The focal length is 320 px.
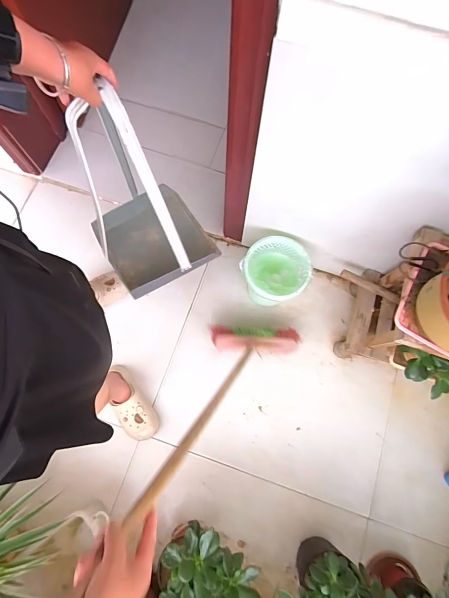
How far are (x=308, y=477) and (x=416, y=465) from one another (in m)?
0.44

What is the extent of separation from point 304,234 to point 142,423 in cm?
83.2

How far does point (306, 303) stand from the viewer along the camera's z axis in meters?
1.29

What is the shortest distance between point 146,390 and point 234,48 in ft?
3.34

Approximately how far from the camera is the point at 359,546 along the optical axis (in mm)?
1076

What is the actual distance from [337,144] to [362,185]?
0.447 feet

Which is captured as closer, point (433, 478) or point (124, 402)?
point (124, 402)

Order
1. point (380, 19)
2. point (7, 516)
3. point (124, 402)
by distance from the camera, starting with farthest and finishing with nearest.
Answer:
point (124, 402), point (7, 516), point (380, 19)

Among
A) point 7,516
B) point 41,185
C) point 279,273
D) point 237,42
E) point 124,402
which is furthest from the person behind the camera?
point 41,185

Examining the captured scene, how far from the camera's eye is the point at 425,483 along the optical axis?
119.9 cm

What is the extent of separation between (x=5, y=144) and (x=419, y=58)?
140.1 cm

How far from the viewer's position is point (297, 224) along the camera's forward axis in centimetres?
105.4

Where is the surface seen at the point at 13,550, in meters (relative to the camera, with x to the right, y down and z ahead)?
(-0.531, 0.633, 0.806)

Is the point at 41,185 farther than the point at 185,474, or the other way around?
the point at 41,185

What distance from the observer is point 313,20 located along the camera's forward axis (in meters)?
0.51

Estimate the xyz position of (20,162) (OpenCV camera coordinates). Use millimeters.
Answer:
(-853, -570, 1335)

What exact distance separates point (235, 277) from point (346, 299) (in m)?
0.48

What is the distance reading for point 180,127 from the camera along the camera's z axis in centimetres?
156.9

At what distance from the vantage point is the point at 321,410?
3.898ft

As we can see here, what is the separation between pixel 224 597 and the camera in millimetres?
721

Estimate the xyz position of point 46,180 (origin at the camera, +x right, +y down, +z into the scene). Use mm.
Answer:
(-772, -515, 1385)

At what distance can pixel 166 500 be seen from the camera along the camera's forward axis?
1.07 m
